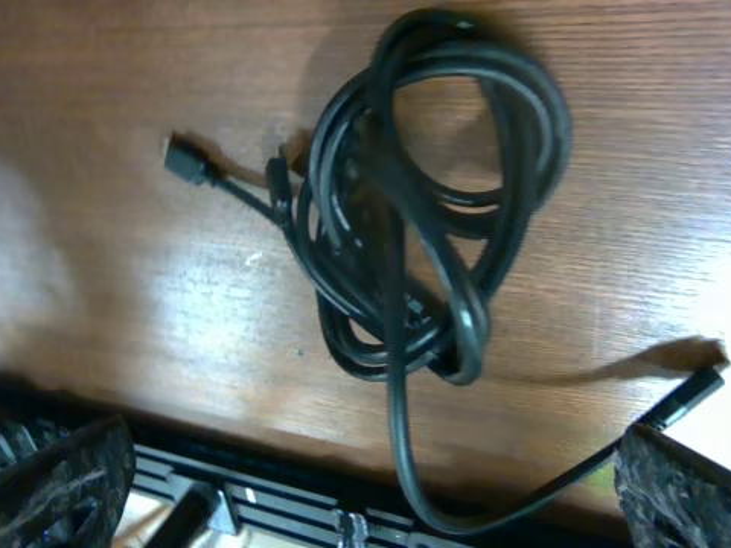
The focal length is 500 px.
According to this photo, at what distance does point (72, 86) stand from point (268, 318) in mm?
153

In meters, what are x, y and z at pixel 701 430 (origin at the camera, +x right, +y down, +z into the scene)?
(0.147, 0.069, 0.211)

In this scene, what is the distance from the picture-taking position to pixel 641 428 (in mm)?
87

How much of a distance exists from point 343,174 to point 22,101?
0.646 feet

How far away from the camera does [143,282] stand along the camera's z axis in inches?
11.69

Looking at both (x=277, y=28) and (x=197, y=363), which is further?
(x=197, y=363)

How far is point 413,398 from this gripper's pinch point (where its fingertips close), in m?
0.172

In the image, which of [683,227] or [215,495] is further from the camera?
[215,495]

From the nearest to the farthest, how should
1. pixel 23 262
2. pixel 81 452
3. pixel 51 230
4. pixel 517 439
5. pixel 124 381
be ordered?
1. pixel 81 452
2. pixel 517 439
3. pixel 51 230
4. pixel 23 262
5. pixel 124 381

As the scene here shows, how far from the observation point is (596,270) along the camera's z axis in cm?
19.6

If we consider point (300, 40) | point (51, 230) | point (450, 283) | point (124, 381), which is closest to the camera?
point (450, 283)

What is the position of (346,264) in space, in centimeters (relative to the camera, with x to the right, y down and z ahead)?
(-0.8, -0.4, 20.1)

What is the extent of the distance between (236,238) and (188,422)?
0.165 meters

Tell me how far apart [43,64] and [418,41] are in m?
0.199

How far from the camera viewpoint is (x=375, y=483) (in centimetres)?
30.4

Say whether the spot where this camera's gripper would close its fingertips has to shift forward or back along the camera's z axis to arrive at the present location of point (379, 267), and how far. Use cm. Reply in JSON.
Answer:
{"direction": "forward", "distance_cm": 10.2}

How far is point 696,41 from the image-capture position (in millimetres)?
151

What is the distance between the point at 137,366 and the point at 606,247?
0.299m

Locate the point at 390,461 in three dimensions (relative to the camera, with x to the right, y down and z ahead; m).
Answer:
(0.015, 0.111, 0.293)

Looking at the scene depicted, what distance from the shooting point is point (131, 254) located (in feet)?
0.949

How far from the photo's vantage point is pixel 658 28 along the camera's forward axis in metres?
0.152

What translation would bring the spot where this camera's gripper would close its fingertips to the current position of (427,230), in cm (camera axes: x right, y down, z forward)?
(1.4, -4.6, 4.1)

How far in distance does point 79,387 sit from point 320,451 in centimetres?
20.1

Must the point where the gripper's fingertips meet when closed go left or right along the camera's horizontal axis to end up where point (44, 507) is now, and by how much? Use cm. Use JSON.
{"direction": "left", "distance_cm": 4.8}

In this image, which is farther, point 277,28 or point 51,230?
point 51,230

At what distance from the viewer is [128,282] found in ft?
0.991

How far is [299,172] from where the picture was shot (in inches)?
8.83
